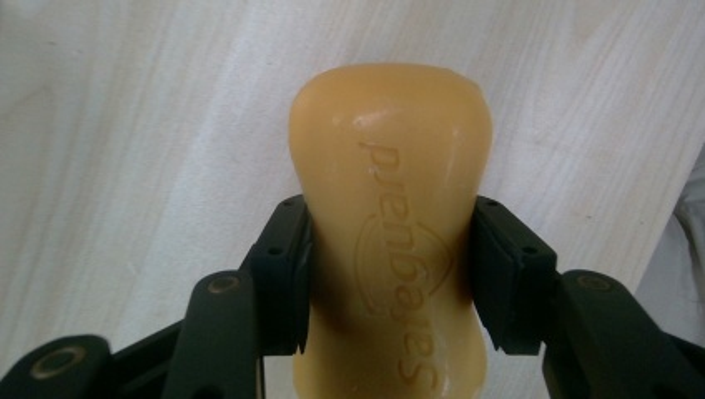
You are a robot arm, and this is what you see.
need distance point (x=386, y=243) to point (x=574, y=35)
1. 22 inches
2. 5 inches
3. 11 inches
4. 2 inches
2
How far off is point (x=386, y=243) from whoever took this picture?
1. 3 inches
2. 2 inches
1
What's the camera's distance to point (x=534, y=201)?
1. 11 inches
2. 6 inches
2
